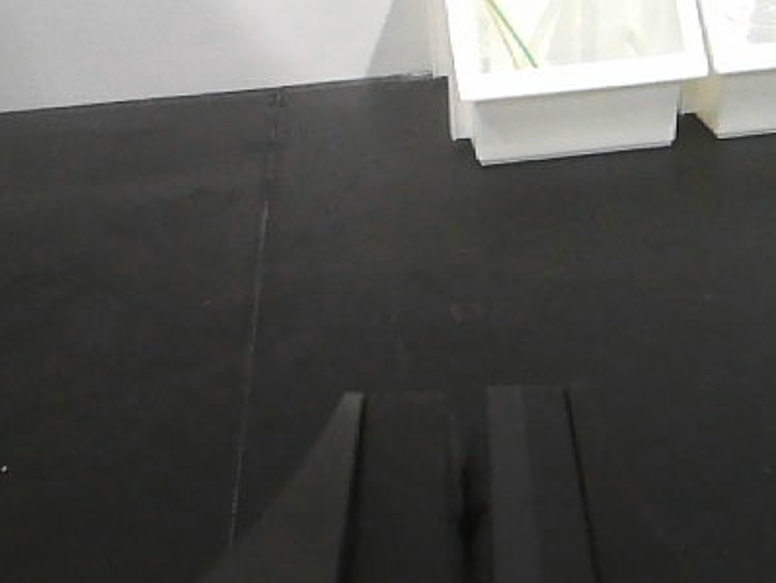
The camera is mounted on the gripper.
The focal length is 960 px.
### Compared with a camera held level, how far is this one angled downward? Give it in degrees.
Approximately 31 degrees.

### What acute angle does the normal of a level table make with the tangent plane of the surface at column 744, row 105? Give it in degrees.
Approximately 11 degrees.

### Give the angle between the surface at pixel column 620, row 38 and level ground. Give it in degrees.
Approximately 84 degrees.

